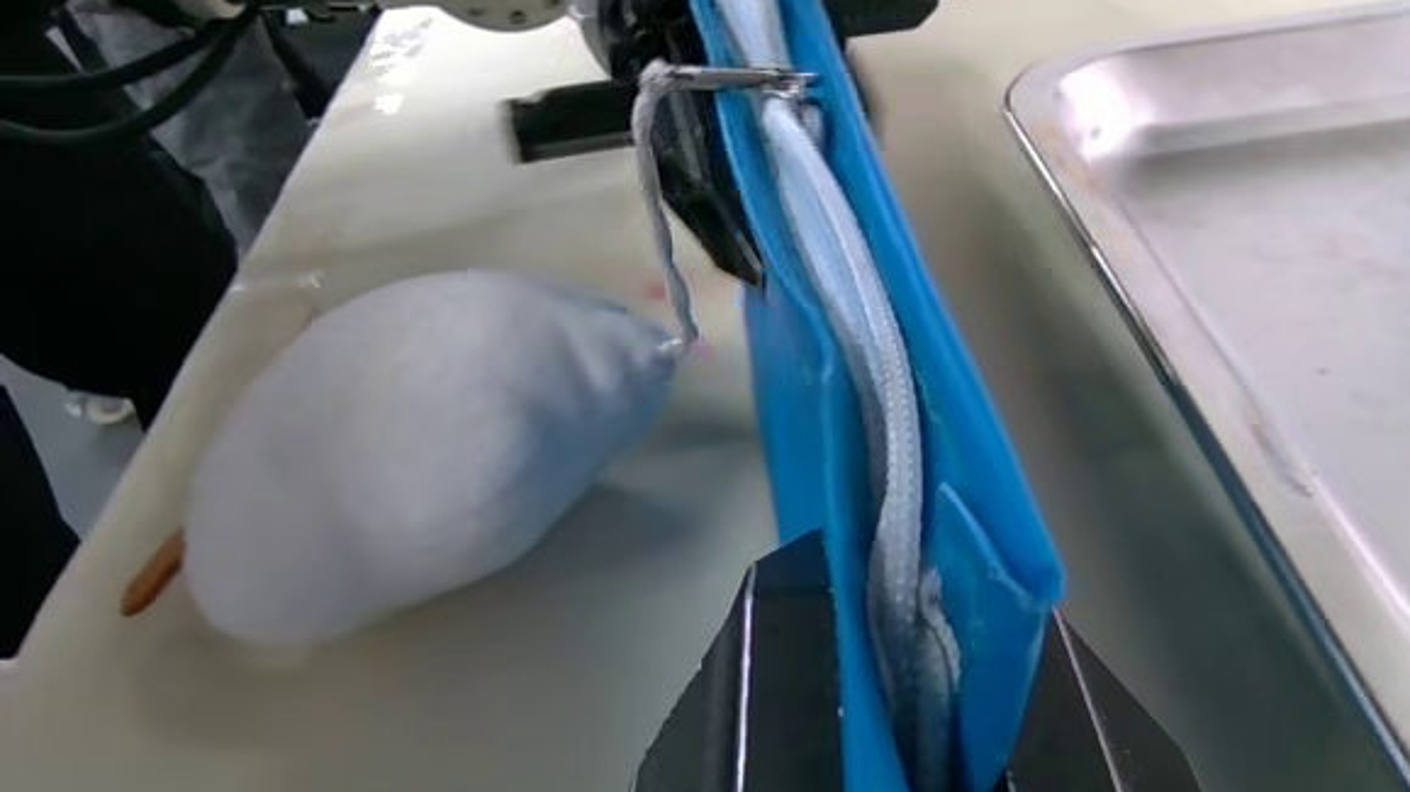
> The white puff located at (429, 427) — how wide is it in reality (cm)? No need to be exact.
Approximately 5 cm
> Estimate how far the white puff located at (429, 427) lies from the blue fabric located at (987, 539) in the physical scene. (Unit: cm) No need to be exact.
Approximately 11 cm
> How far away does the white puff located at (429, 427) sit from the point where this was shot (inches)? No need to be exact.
Approximately 6 in
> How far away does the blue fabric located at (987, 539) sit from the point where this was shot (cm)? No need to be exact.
Approximately 7 cm
